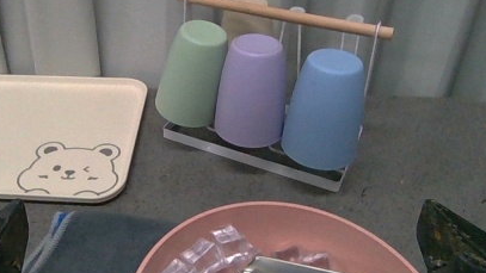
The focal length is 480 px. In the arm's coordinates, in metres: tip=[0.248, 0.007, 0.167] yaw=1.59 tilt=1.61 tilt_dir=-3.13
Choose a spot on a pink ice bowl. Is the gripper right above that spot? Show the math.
Pink ice bowl: at (339, 229)
Spot straight below the gripper: below the picture
Offset right in the picture ≈ 0.111 m
Offset up in the picture ≈ 0.192 m
Picture right, in the arm's axes = (cos(yaw), sin(yaw)) = (cos(1.59), sin(1.59)) = (-0.019, 1.000)
Picture up, in the arm's axes = (-sin(yaw), cos(yaw)) = (-1.000, -0.019)
Move = offset right · picture right + offset up · picture up = 0.111 · (-0.019, 1.000) + 0.192 · (-1.000, -0.019) = (-0.194, 0.107) m
Target = tip + move = (0.248, 0.007) + (-0.194, 0.107) = (0.054, 0.114) m
Length of the move = √((-0.194)² + 0.107²) = 0.222 m
Lined up (within 0.02 m)? 0.222 ≥ 0.02, so no
